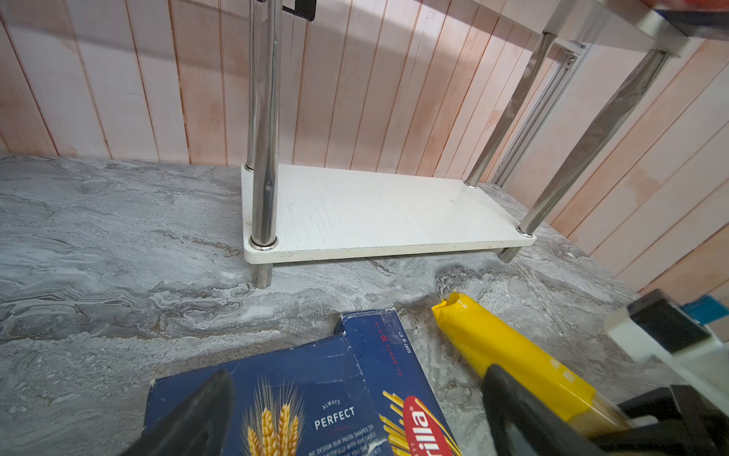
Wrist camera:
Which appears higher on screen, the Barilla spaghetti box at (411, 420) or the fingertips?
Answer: the fingertips
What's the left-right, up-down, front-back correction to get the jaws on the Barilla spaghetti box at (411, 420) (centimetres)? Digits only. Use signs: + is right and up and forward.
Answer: (4, -13, 6)
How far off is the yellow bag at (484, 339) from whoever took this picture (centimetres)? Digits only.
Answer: 27
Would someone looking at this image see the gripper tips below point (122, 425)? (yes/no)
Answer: no
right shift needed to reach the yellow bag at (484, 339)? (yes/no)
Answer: yes
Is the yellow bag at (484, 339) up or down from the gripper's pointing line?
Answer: down
